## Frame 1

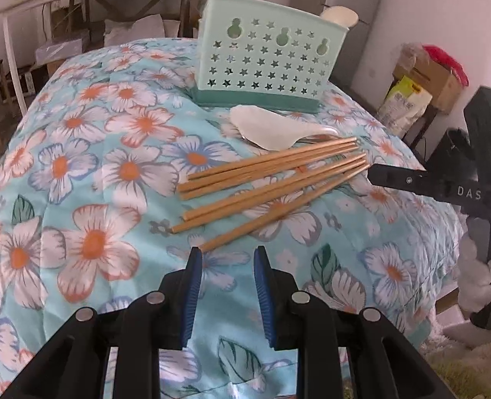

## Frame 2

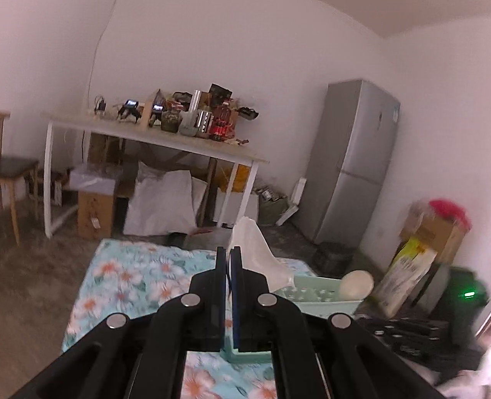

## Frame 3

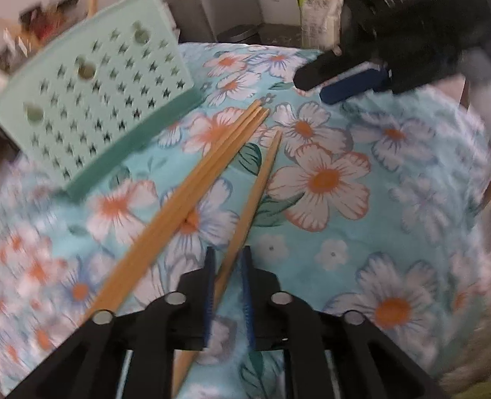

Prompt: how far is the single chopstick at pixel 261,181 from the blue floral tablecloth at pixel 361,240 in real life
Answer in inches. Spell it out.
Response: three inches

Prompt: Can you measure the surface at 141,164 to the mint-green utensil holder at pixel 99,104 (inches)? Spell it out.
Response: three inches

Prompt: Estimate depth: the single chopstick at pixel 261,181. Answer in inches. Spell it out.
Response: six inches

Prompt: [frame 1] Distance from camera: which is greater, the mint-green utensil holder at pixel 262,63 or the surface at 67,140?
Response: the mint-green utensil holder at pixel 262,63

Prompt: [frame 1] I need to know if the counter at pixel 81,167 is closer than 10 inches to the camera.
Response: yes

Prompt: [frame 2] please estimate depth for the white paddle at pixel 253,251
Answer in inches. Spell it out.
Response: six inches

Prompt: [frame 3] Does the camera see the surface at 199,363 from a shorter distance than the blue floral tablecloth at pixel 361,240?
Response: yes

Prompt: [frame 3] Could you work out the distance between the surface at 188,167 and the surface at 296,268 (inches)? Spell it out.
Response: four inches

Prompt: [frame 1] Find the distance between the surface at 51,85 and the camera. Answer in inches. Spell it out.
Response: ten inches

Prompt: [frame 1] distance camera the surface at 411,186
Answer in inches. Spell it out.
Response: six inches

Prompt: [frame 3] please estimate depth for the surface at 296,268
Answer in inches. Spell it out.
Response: five inches

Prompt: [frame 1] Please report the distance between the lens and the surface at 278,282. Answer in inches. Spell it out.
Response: three inches

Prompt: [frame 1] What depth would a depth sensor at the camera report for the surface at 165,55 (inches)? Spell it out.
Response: fourteen inches

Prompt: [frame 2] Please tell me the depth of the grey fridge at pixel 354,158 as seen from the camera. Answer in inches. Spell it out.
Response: seventy-eight inches

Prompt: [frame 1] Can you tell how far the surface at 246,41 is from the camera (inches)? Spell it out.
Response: nine inches

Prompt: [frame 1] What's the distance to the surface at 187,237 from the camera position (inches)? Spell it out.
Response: six inches

